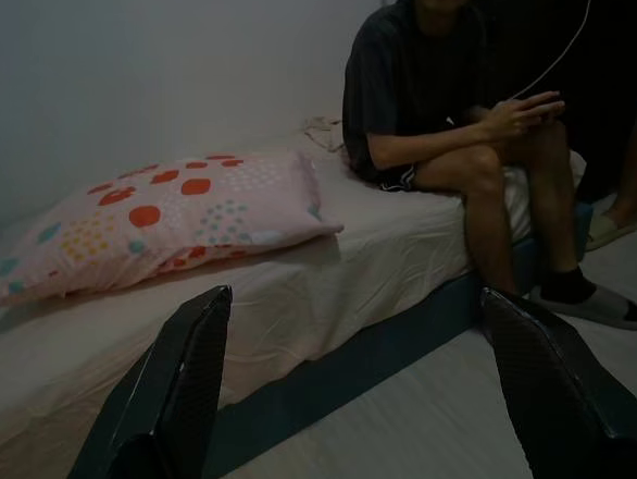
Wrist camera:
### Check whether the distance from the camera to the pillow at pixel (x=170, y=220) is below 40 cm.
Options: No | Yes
No

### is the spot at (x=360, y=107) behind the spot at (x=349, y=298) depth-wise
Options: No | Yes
Yes

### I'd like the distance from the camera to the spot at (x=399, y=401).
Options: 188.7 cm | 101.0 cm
101.0 cm

